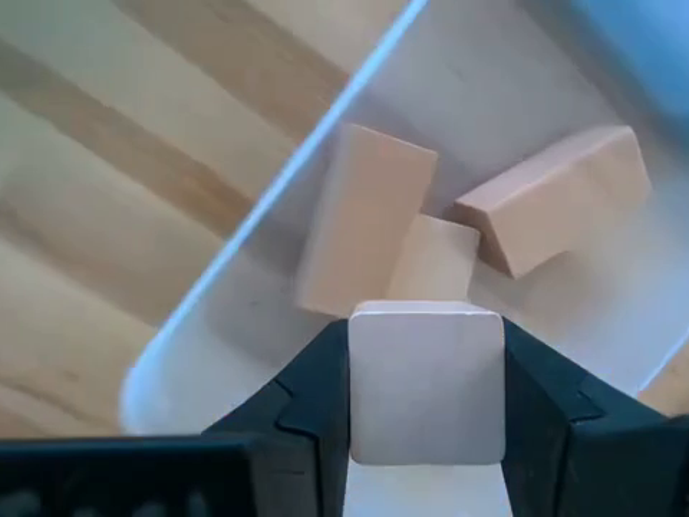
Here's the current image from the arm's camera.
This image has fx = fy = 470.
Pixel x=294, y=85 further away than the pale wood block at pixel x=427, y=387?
yes
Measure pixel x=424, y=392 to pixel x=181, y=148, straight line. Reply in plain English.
The actual distance between pixel x=424, y=392 and pixel x=181, y=148 is close to 4.9 inches.
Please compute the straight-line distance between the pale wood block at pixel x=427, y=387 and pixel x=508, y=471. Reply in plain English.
The actual distance between the pale wood block at pixel x=427, y=387 and pixel x=508, y=471 is close to 0.8 inches.
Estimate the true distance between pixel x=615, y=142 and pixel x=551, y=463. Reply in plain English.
The segment joining pixel x=615, y=142 and pixel x=551, y=463 has a length of 5.1 inches.
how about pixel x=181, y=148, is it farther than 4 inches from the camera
yes
